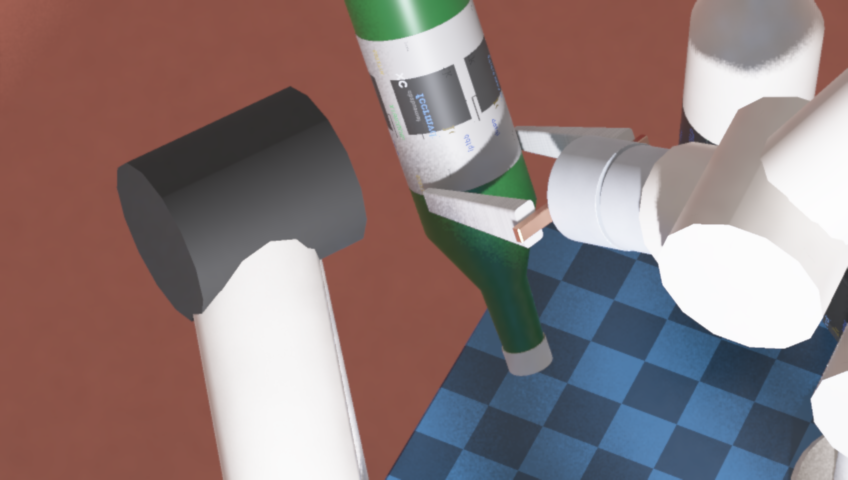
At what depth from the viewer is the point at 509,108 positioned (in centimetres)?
323.8

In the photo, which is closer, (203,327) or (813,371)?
(203,327)

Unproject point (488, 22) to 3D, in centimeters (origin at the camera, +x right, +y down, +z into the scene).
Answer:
(7.7, -25.8, 332.8)

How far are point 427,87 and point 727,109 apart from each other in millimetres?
232

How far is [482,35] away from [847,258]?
0.301 m

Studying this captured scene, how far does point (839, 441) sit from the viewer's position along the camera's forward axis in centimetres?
173.5

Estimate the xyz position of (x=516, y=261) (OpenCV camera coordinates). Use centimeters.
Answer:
(6.0, 1.4, 180.3)

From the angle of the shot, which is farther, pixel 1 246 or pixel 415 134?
pixel 1 246

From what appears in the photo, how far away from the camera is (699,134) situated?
6.194ft

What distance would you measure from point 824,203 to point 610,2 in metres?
1.828

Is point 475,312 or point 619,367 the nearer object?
point 619,367

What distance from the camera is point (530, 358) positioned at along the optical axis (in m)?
1.841

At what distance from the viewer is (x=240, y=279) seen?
1277mm

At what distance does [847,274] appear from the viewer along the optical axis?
6.277 feet

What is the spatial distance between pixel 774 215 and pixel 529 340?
1.091 feet

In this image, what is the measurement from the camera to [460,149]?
1.749 meters

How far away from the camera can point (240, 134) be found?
1288 mm
